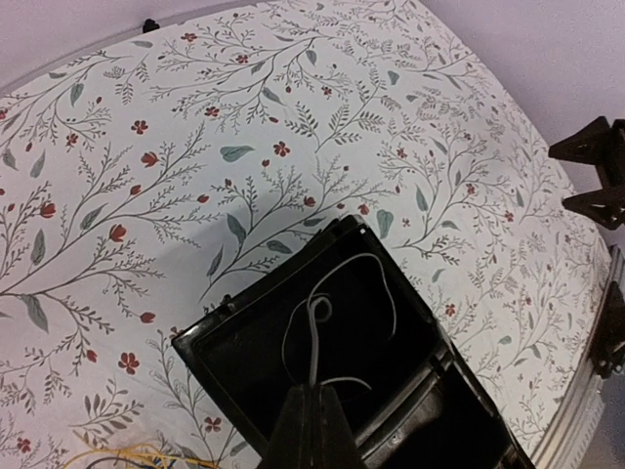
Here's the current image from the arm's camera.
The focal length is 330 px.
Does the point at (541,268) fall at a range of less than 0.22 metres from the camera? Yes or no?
No

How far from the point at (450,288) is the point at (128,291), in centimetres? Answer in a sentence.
The point at (450,288) lies at a distance from the point at (128,291) of about 30.6 centimetres.

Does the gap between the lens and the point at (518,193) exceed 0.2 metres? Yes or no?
Yes

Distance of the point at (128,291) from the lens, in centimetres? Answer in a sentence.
The range from the camera to the point at (128,291) is 23.3 centimetres.

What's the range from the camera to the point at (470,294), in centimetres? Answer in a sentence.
The depth of the point at (470,294) is 33.1 centimetres.

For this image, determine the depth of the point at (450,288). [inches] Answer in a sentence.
The camera is separated from the point at (450,288) by 12.8 inches.

